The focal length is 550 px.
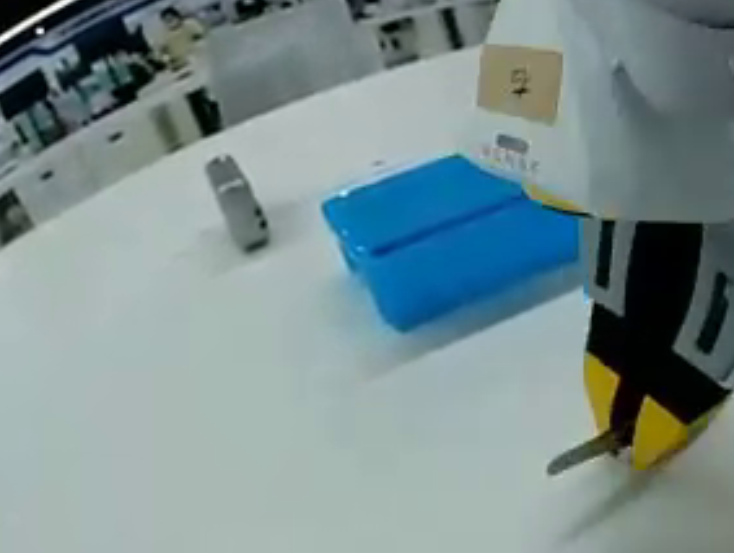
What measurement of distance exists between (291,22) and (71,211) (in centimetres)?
97.0

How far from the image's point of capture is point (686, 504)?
181mm

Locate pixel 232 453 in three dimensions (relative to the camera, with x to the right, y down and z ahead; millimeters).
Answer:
(-74, 95, 282)

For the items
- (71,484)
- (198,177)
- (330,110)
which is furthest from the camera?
(330,110)

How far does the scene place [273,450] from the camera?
10.87 inches

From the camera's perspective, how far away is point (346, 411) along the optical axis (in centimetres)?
28.6

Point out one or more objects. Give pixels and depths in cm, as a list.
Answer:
- container (444, 234): 30.6 cm
- tweezers (584, 455): 19.9 cm

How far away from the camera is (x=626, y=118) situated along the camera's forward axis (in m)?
0.094

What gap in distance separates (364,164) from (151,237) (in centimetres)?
27.1

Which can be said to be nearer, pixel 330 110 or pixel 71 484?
pixel 71 484

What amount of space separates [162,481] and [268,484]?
0.070 metres

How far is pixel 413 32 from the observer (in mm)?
3489

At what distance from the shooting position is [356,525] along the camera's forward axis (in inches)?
8.72

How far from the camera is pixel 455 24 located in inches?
129.02

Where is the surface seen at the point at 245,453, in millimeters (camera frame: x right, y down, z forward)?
(-66, 94, 279)

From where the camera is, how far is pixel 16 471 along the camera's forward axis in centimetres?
32.3

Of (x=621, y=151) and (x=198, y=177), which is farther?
(x=198, y=177)

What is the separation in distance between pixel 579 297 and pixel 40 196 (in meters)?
2.649
